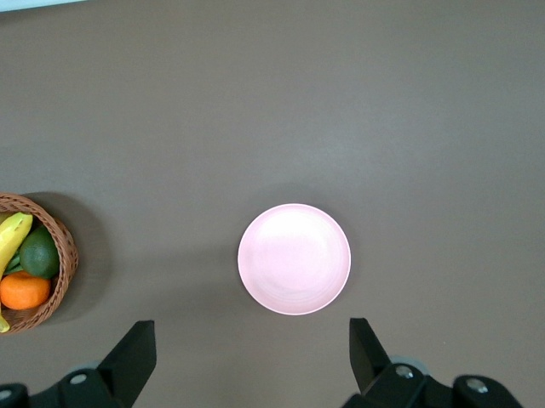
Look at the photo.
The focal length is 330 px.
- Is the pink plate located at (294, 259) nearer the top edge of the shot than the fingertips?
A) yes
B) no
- A
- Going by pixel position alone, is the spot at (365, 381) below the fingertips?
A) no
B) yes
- B
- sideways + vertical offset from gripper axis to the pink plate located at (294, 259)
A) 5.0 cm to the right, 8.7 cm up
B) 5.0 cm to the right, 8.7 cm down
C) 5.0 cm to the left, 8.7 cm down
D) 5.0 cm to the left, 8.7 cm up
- B
